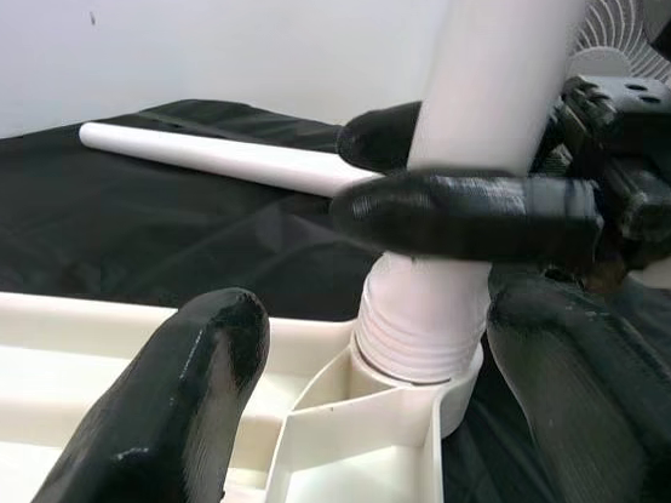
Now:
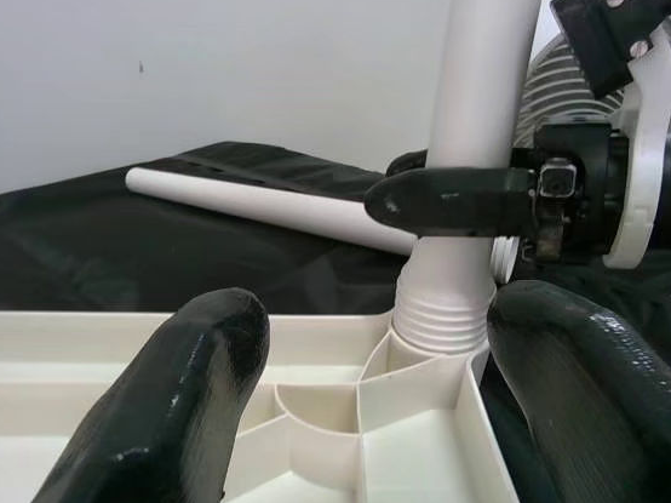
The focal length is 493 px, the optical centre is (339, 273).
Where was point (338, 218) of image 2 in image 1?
[297, 171]
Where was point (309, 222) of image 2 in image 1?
[270, 175]
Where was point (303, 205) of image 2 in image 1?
[264, 158]
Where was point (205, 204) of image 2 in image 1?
[164, 159]
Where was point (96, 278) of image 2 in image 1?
[49, 233]
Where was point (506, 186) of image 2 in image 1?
moved
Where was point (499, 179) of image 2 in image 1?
moved
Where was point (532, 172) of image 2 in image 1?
moved
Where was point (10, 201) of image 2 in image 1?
out of view
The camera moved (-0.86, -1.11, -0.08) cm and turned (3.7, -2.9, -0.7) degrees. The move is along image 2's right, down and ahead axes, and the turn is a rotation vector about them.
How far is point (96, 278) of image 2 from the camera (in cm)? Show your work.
Same point in image 1: (49, 233)
Lens distortion: small
Corrected for the turn = (49, 233) rotated by (-3.7, 2.9, 0.7) degrees = (83, 262)
Parallax in y = 262 - 278 = -16 px
Pixels from centre = 262 - 273 = -11 px
Depth = (focal length * move down - pixels from centre * move ahead) / parallax = (493 * (-1.11) - (-11) * (-0.08)) / (-16) = (-547.23 - 0.88) / (-16) = -548.11 / (-16) = 34.3 cm
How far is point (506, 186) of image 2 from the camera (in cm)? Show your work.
Same point in image 1: it moved, so can't triangulate
Depth ≈ 18.0 cm
